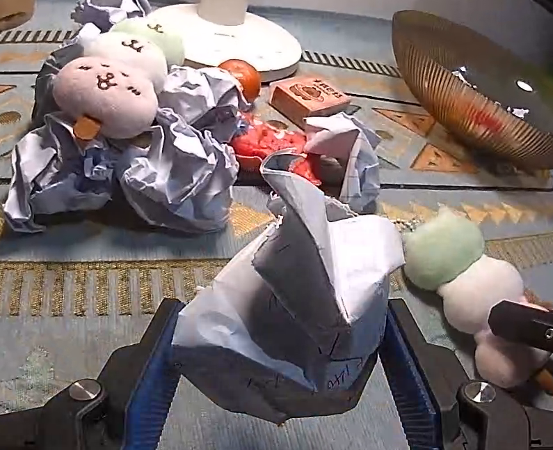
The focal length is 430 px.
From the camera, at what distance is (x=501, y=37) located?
58.5 cm

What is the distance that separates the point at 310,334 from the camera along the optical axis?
93mm

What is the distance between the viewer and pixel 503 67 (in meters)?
0.497

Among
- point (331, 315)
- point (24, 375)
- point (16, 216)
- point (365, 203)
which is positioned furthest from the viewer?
point (365, 203)

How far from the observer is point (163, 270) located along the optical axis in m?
0.208

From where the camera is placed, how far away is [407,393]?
0.089m

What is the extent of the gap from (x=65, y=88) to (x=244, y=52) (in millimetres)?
225

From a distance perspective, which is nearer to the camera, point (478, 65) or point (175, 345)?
point (175, 345)

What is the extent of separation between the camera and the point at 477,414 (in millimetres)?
69

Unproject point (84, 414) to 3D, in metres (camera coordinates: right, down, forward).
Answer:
(-0.036, 0.036, 0.069)

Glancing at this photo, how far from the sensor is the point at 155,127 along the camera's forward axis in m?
0.208

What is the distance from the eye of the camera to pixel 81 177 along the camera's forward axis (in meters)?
0.193

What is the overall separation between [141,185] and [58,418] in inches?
5.66

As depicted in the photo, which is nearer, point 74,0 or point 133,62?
point 133,62

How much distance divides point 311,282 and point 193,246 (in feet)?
0.478

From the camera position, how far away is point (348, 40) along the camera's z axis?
511 millimetres

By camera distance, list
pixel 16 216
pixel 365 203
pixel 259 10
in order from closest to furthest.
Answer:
pixel 16 216 < pixel 365 203 < pixel 259 10

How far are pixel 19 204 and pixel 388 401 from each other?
0.204 meters

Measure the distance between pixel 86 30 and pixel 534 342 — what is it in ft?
0.989

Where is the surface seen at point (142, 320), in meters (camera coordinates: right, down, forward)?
(-0.061, 0.044, 0.187)

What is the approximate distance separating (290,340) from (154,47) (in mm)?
194

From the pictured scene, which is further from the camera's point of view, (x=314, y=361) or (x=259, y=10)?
(x=259, y=10)

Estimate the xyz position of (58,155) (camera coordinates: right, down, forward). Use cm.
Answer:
(-10.4, -3.2, 18.2)
